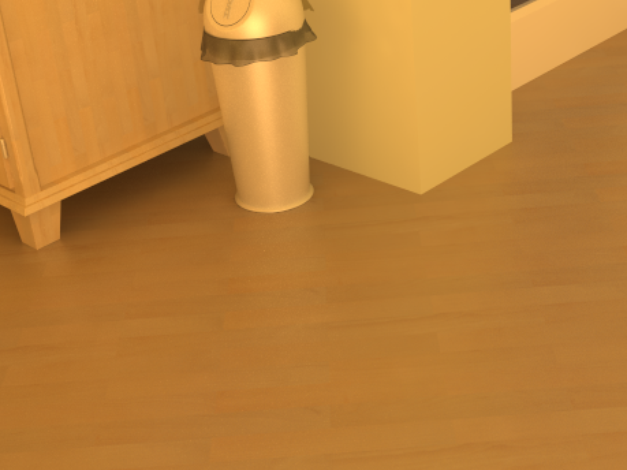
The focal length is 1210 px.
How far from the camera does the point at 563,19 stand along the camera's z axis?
328 cm

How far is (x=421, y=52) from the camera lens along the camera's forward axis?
2582 millimetres

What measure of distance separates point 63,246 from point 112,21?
0.51 metres

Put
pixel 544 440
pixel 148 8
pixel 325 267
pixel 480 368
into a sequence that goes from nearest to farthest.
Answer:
pixel 544 440, pixel 480 368, pixel 325 267, pixel 148 8

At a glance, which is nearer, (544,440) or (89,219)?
(544,440)

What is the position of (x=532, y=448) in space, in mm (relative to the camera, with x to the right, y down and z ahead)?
(347, 339, 1925)

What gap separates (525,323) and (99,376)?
0.79 meters

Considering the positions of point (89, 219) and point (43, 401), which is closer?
point (43, 401)

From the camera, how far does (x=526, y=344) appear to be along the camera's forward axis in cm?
218

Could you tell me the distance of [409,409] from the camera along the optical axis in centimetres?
204

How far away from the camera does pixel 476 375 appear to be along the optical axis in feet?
6.92

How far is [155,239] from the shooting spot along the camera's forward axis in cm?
265

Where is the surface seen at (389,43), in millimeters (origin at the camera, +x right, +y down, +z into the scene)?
(164, -413, 2601)

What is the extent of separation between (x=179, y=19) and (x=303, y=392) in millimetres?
1064

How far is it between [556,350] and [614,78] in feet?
4.20

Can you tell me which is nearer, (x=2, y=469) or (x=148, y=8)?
(x=2, y=469)

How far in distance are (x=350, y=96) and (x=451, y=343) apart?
0.78m

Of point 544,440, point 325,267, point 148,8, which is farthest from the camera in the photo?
point 148,8

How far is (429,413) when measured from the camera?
203 cm

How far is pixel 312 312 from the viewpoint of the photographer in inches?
91.9

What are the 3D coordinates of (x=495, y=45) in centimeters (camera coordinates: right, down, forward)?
(42, -43, 277)

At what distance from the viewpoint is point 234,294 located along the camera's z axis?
242 cm

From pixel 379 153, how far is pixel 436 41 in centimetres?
30
